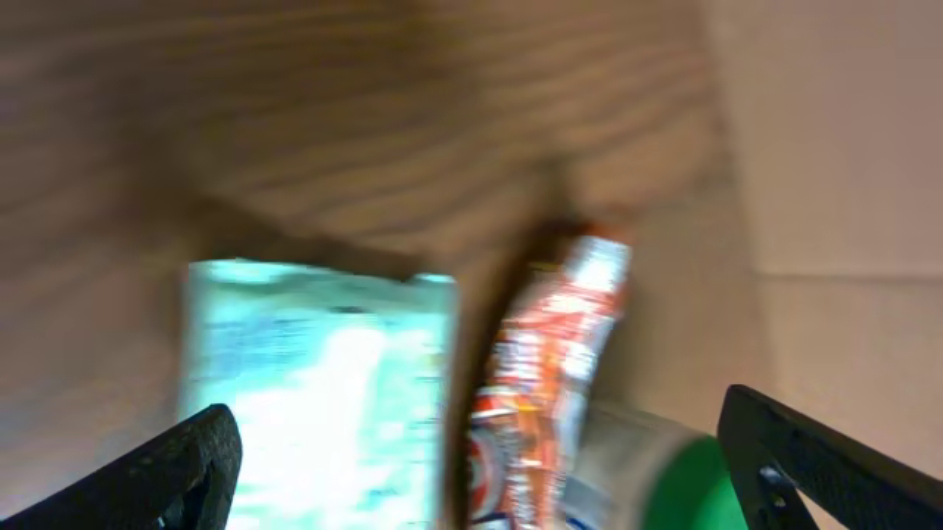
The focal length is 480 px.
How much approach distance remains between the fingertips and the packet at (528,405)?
7.6 centimetres
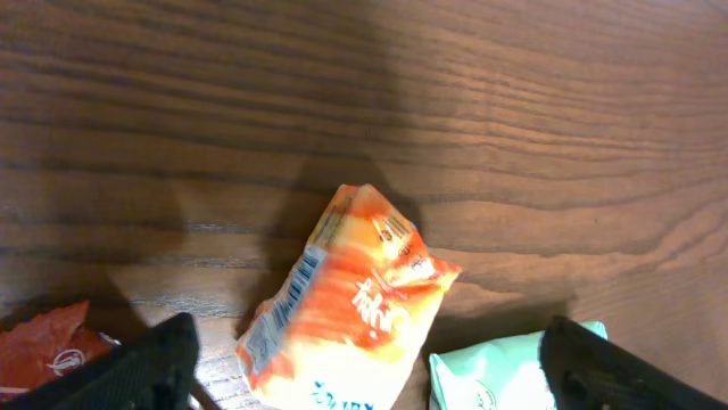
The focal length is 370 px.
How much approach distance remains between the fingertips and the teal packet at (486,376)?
3.8 centimetres
